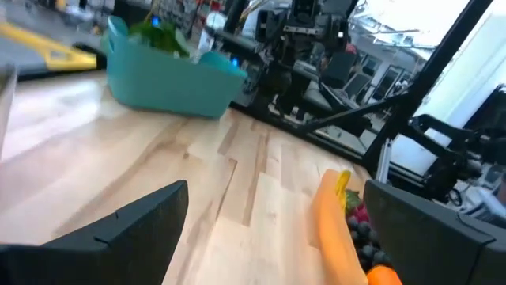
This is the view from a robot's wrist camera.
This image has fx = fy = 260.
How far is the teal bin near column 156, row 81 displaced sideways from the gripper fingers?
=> left by 18.8 centimetres
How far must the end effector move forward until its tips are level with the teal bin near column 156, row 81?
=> about 37.4 centimetres
